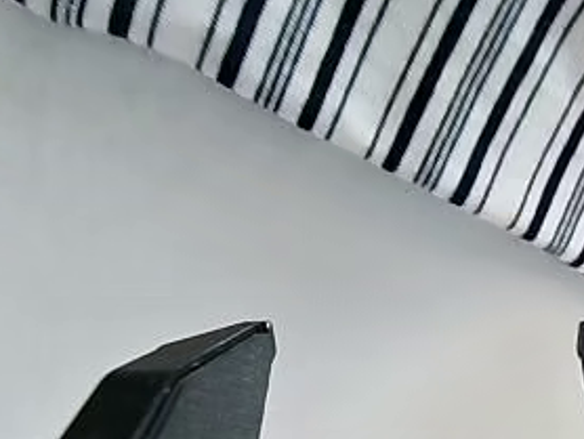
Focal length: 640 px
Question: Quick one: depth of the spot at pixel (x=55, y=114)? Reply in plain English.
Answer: The spot at pixel (x=55, y=114) has a depth from the camera of 143 mm.

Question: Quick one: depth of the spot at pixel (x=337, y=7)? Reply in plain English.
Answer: The spot at pixel (x=337, y=7) has a depth from the camera of 124 mm.

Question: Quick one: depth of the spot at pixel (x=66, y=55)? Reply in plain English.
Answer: The spot at pixel (x=66, y=55) has a depth from the camera of 138 mm.

